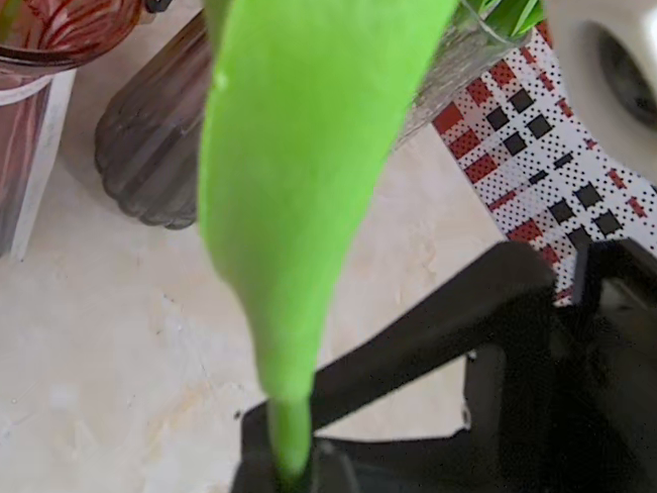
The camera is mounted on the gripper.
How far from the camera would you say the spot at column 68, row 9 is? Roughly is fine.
Around 256 millimeters
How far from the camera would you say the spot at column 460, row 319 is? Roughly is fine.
Around 159 millimeters
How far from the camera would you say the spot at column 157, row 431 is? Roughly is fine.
Around 417 millimeters
